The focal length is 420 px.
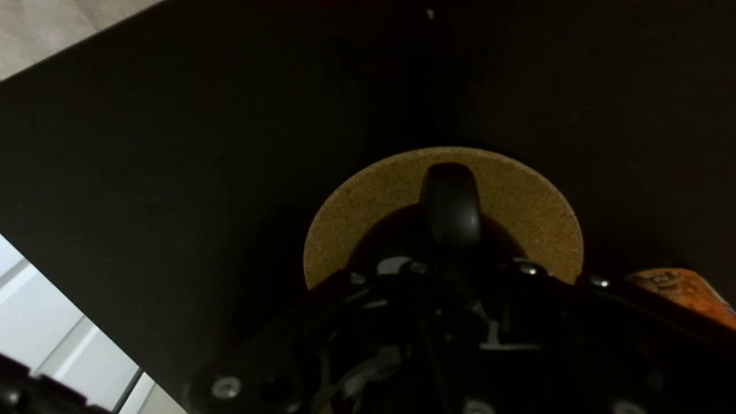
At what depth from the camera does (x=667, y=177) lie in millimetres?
244

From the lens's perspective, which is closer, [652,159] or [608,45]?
[608,45]

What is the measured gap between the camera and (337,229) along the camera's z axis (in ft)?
0.737

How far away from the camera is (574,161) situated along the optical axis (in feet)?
0.793

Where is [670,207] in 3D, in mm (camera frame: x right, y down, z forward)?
(181, -1, 255)

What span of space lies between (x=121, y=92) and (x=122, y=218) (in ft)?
0.292

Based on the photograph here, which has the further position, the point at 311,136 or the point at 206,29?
the point at 311,136

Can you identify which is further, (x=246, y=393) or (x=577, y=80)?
(x=577, y=80)

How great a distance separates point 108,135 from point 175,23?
0.082 meters

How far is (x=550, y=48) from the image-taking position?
21.0cm

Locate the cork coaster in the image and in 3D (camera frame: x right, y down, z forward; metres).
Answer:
(368, 196), at (-0.001, -0.006, 0.211)

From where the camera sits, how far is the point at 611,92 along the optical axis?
22.0cm

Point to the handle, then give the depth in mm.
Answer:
(452,207), 151 mm

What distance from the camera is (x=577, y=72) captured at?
0.215 metres

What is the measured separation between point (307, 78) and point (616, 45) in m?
0.155

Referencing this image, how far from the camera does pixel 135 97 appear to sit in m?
0.233

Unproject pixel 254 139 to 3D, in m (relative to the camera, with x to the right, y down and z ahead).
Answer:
(-0.067, -0.040, 0.243)

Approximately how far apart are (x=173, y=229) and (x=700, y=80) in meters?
0.316

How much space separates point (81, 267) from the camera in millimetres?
304
